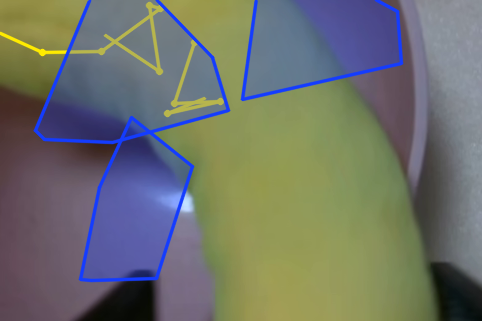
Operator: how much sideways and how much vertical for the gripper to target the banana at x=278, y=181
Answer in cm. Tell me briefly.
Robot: About 0.1 centimetres left and 3.4 centimetres up.
